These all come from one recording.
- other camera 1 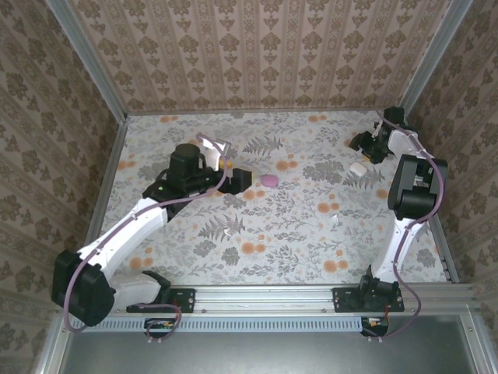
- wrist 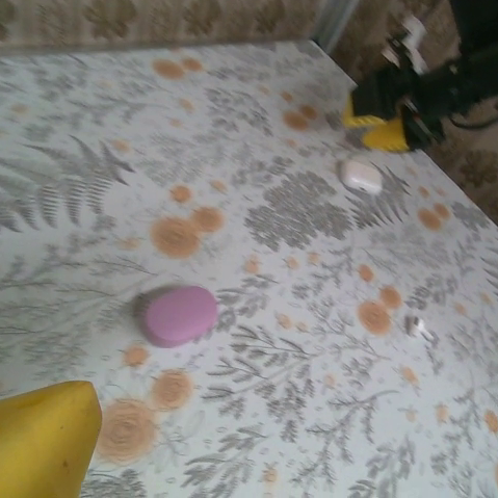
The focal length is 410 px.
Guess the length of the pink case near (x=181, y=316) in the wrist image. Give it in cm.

6.0 cm.

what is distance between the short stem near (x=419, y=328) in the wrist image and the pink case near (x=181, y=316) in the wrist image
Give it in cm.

25.4 cm.

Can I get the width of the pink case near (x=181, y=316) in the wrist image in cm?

4.2 cm.

